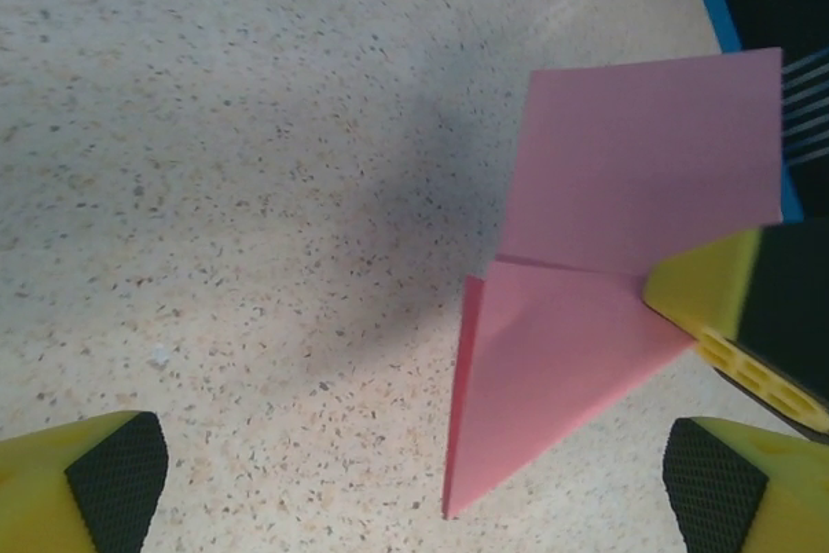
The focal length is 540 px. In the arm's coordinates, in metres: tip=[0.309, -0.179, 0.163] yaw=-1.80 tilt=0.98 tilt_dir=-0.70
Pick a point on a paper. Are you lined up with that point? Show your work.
Paper: at (646, 161)
Going straight down, the gripper lands at: (197, 440)
Offset right in the picture ≈ 0.123 m
Offset up in the picture ≈ 0.105 m
Picture right, in the arm's axes = (cos(yaw), sin(yaw)) = (cos(-1.80), sin(-1.80)) = (-0.227, -0.974)
Picture up, in the arm's axes = (-sin(yaw), cos(yaw)) = (0.974, -0.227)
Move = offset right × picture right + offset up × picture up = 0.123 × (-0.227, -0.974) + 0.105 × (0.974, -0.227) = (0.074, -0.144) m
Goal = tip + move = (0.309, -0.179) + (0.074, -0.144) = (0.383, -0.323) m
Distance to move = √(0.074² + (-0.144)²) = 0.162 m
Lined up (within 0.02 m)? 0.162 ≥ 0.02, so no
